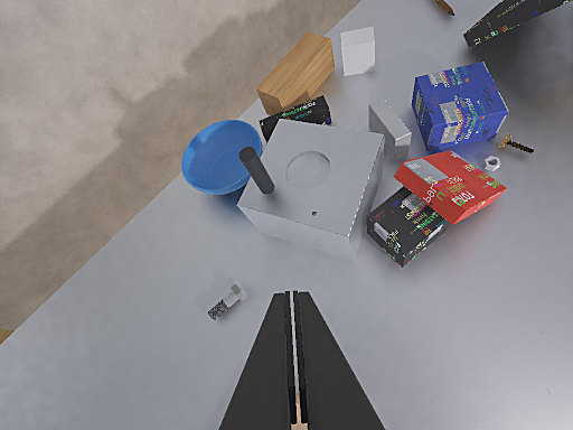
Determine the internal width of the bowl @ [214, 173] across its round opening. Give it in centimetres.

10.0

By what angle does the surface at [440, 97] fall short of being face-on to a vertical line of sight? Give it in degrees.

0

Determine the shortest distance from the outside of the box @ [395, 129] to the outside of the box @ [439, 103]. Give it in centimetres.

2.0

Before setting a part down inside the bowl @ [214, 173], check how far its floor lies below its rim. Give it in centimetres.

3.3

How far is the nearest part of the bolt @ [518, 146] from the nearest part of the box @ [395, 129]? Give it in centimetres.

8.8

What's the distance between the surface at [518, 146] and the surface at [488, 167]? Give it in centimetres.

3.6

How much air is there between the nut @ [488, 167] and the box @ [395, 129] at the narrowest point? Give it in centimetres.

7.5

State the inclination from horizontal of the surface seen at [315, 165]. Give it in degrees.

0

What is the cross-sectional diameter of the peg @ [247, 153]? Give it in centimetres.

1.4

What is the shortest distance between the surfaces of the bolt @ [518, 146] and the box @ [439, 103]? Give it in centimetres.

0.8

